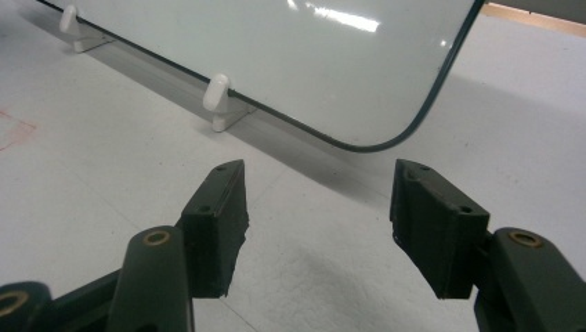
Point (x=111, y=58) and point (x=387, y=133): which is further from the camera? Between point (x=111, y=58) and point (x=387, y=133), the one lying at greater depth is point (x=111, y=58).
Point (x=285, y=109) and point (x=212, y=222): which is further from the camera? Between point (x=285, y=109) and point (x=212, y=222), the one lying at greater depth is point (x=285, y=109).
Point (x=192, y=237) and point (x=350, y=213): which is further from the camera? Between point (x=192, y=237) and point (x=350, y=213), the one lying at greater depth is point (x=350, y=213).
How far away does point (x=18, y=220) sit from the point where this was shot? A rough figure will do. Looking through the camera, point (x=18, y=220) is about 15 centimeters away.
What is the true 3D distance from point (x=285, y=109) to point (x=387, y=133)? A rough figure will do. A string stretched from point (x=285, y=109) to point (x=387, y=133) would measure 6 centimeters.
